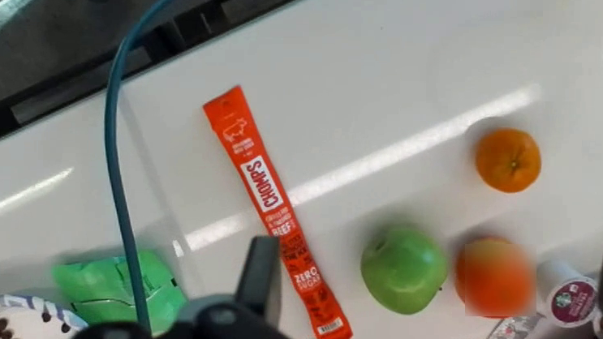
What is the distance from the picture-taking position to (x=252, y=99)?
48.3cm

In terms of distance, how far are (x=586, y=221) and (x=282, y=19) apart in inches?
12.68

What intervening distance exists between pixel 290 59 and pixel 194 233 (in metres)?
0.170

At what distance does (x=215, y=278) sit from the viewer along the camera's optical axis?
20.95 inches

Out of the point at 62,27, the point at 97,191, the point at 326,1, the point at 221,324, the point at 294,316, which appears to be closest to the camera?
the point at 221,324

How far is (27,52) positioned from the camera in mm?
1302

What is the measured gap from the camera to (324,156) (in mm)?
500

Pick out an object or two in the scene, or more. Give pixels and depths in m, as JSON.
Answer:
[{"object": "green apple", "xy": [403, 268], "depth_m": 0.473}]

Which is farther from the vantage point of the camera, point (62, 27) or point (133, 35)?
point (62, 27)

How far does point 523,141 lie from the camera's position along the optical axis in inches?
18.41

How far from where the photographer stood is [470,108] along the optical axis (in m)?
0.490

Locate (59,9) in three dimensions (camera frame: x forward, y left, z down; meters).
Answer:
(1.276, 0.499, -0.331)

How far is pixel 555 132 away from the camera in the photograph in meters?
0.498

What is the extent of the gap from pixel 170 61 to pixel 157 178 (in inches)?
3.85

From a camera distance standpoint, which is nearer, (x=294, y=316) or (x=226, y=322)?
(x=226, y=322)

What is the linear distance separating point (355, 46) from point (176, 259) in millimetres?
238

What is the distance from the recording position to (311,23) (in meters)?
0.466

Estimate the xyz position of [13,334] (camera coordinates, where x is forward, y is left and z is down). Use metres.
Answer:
(0.540, 0.258, 0.149)
